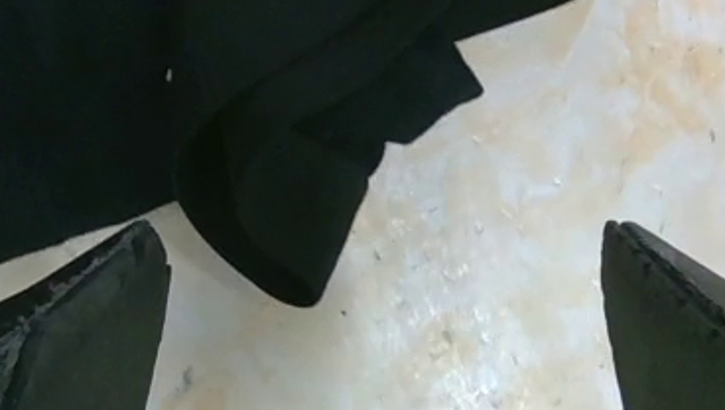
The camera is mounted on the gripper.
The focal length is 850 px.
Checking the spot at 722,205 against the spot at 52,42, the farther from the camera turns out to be the spot at 722,205.
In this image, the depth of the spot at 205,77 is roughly 18 cm.
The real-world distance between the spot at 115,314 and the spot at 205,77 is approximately 7 cm.
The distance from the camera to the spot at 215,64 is 18 cm.
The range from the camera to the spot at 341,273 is 22 cm.
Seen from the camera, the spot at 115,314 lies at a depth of 12 cm.
